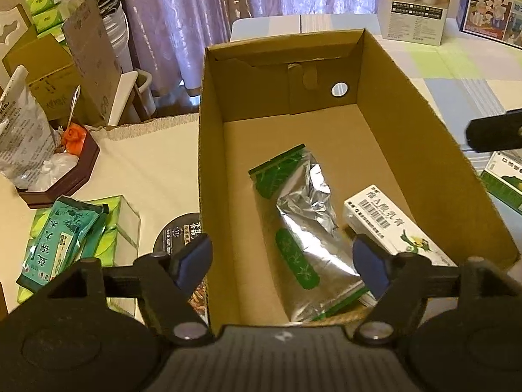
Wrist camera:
Q: Would the silver foil pouch go between two walls 6 cm apart? Return a boolean.
A: false
Q: Distance from camera: which is greater, the teal packet at pixel 68,225 or the dark tray at pixel 77,177?
A: dark tray
Q: What depth does the camera see the silver foil pouch at? Use cm. Just the number.
A: 26.9
